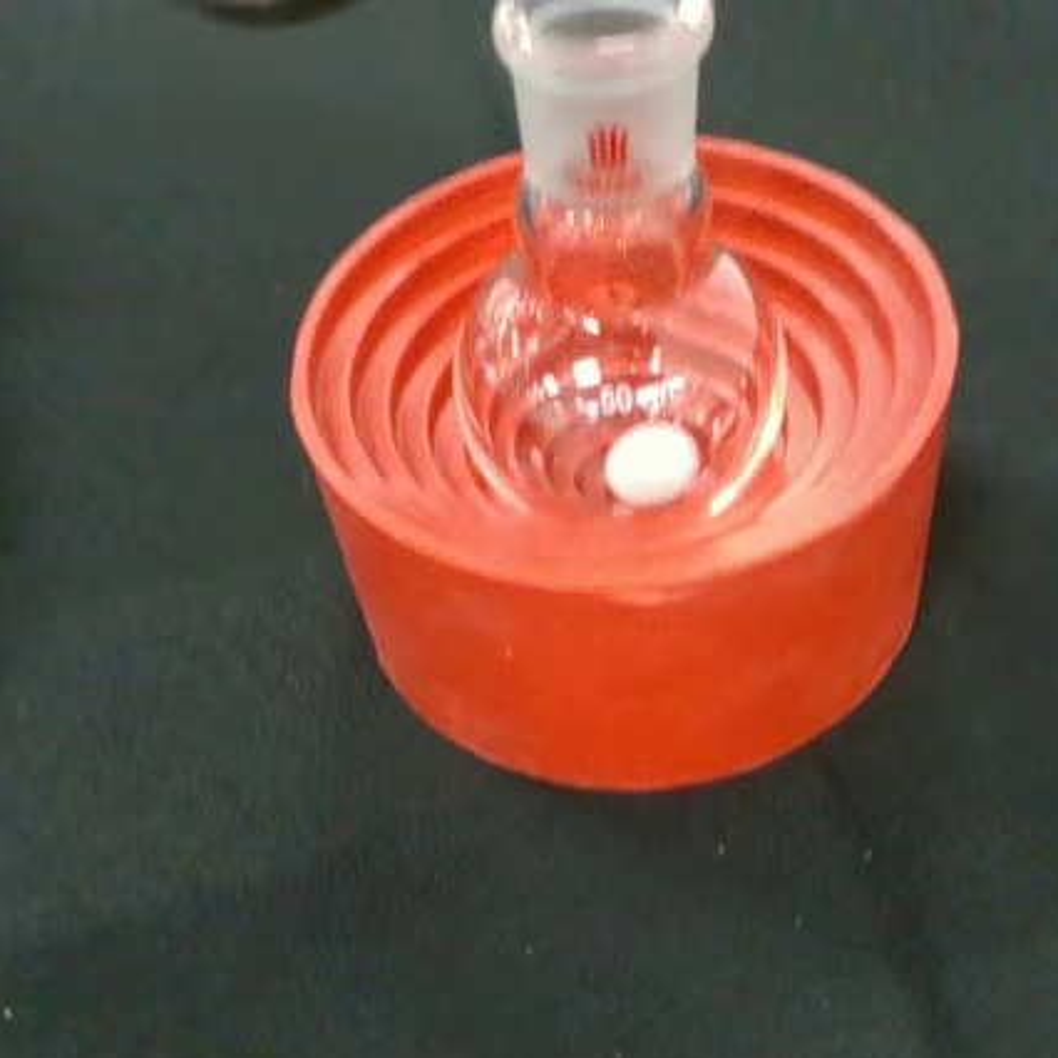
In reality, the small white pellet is 0.5 inches wide.
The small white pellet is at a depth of 8.1 inches.
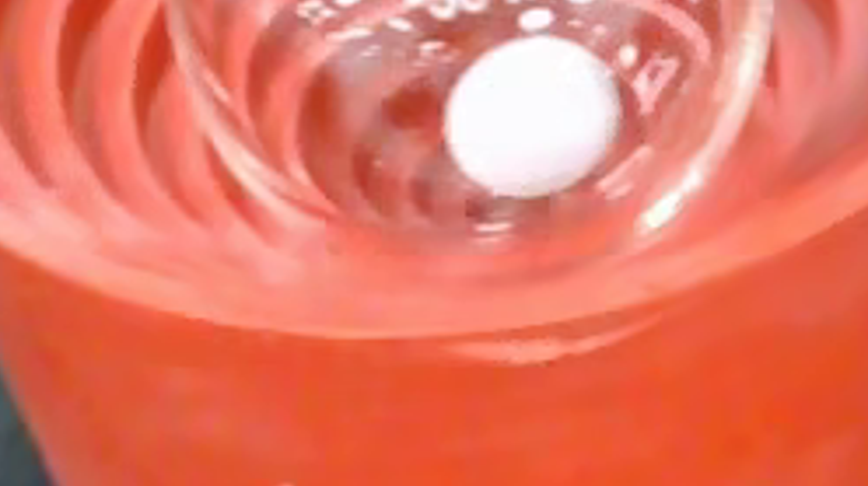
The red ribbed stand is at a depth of 5.7 inches.
